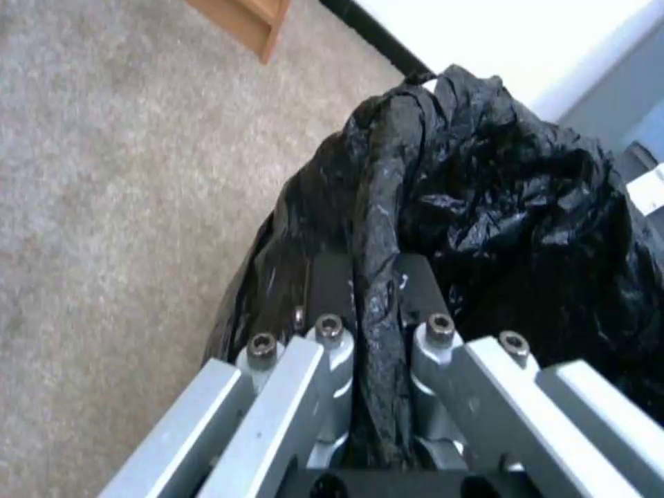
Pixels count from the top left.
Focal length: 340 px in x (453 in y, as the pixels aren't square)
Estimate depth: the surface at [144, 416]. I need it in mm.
Maybe 298 mm.
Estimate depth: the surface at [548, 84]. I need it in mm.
Maybe 949 mm.
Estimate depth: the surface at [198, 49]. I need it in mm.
Maybe 528 mm.
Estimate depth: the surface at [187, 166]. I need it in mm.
Maybe 431 mm.
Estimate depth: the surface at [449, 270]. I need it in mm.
Maybe 208 mm.
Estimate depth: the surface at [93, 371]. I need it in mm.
Maybe 290 mm.
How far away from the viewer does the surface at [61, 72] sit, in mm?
The surface at [61, 72] sits about 386 mm away.
